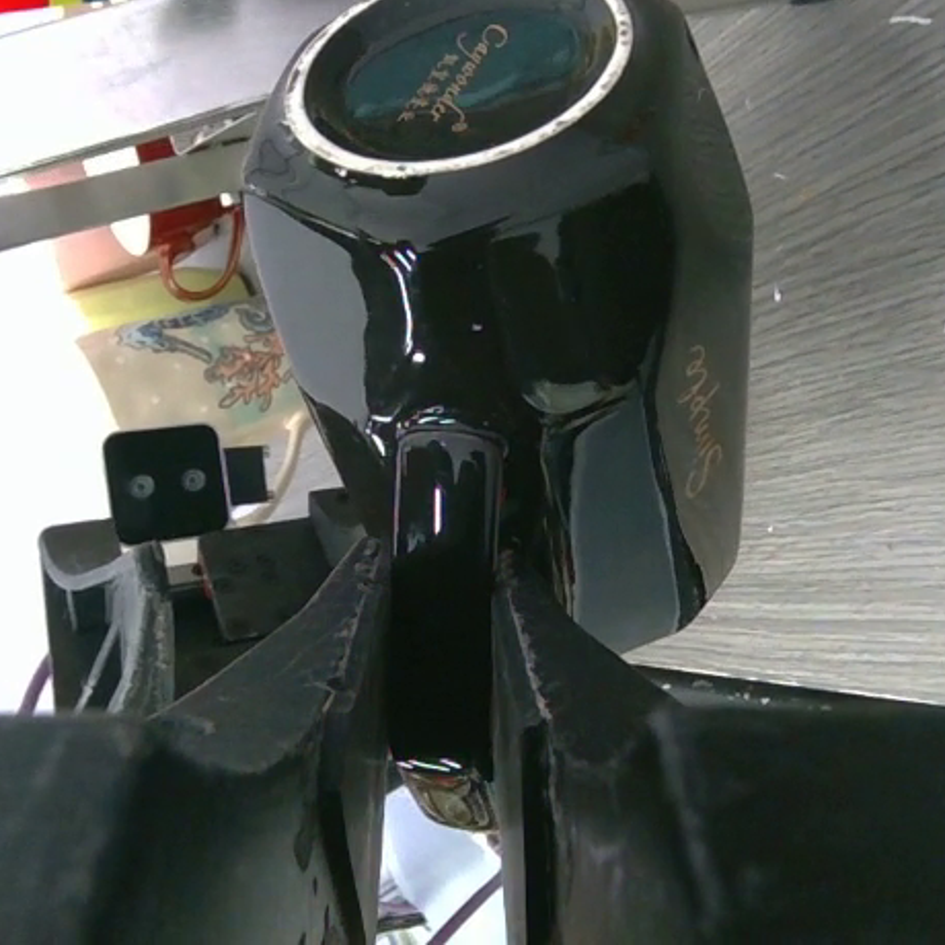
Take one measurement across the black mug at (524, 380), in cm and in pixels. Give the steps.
Physical size ≈ 6.7 cm
Opposite edges: (325, 438), (749, 316)
Apparent size = √((749 − 325)² + (438 − 316)²) = 441 px
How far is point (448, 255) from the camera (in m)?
0.112
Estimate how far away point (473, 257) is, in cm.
11.2
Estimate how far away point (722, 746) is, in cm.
4.0
